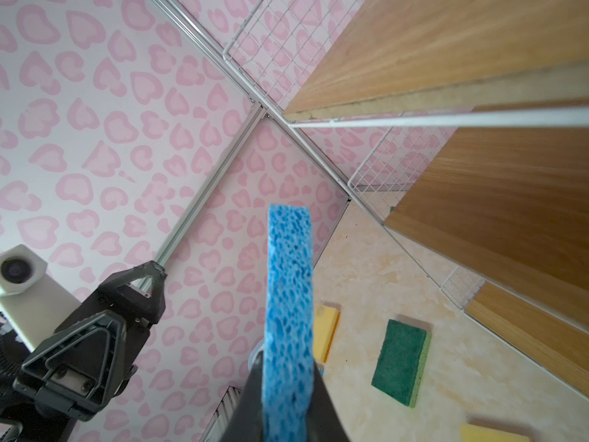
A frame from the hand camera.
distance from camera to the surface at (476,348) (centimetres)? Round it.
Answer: 38 centimetres.
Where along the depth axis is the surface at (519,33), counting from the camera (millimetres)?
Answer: 65 millimetres.
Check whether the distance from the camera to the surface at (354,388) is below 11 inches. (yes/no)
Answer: No.
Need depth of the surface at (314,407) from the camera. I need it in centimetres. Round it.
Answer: 7 centimetres.
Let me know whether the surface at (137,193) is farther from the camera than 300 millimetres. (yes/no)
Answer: Yes.
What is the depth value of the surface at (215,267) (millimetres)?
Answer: 725 millimetres.
